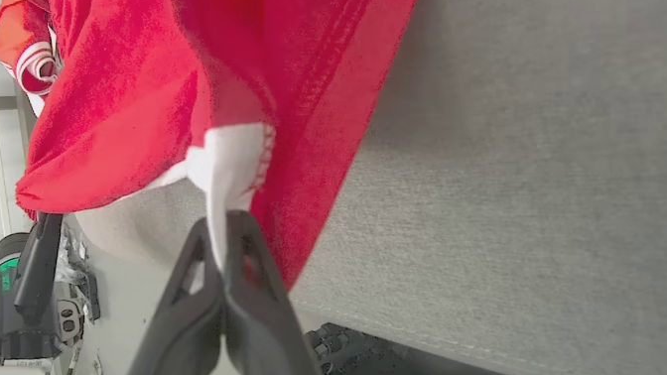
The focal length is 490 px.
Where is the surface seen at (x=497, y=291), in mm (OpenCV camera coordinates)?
(43, 27, 147)

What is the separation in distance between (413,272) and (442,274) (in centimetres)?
1.0

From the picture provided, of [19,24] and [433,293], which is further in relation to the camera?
[19,24]

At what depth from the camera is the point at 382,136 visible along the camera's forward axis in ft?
0.52

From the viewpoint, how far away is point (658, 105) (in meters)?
0.11

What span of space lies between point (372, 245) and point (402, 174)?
1.16 inches

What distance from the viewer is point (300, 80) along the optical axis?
13.4 cm

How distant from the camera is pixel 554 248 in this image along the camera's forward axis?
0.436ft

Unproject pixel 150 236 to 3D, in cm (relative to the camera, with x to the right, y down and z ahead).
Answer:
(-13.0, 3.7, 33.6)

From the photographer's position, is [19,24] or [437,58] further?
[19,24]

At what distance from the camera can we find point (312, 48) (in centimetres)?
13.6

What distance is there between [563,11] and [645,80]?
2.1 centimetres

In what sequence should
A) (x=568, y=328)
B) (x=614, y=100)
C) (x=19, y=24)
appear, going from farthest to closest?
(x=19, y=24)
(x=568, y=328)
(x=614, y=100)

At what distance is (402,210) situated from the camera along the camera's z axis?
0.531 feet

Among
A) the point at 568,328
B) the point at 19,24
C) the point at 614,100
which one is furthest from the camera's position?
the point at 19,24

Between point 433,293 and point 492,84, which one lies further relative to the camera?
point 433,293

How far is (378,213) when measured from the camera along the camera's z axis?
168 mm

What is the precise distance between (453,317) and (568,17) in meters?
0.09

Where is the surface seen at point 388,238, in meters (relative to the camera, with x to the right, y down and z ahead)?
(0.017, 0.016, 0.168)

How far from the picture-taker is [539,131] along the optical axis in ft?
0.42

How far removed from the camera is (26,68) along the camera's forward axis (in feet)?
1.46

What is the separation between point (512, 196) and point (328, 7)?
69 millimetres

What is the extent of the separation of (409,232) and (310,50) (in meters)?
0.07
